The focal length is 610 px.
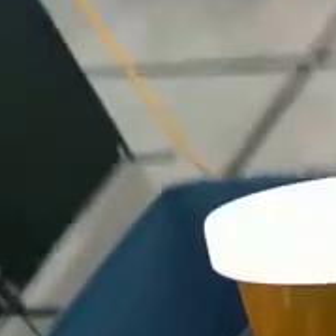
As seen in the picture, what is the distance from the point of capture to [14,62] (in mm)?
2006

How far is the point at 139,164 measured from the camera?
2543mm

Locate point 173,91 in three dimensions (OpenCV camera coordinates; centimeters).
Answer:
(4.3, -35.1, 293.6)

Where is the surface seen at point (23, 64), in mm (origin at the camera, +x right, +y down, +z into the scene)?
(-419, -306, 2027)

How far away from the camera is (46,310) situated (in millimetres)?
2129

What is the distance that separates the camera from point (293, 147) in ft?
7.220

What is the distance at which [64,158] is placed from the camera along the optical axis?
216.2cm

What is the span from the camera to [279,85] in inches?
101.88

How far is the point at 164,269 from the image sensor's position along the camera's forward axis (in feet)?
1.431

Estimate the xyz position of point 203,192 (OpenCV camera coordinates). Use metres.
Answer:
(0.027, 0.018, 0.444)

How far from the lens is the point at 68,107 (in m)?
2.159

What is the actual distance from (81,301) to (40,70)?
5.730ft

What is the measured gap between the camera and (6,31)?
1.984 metres
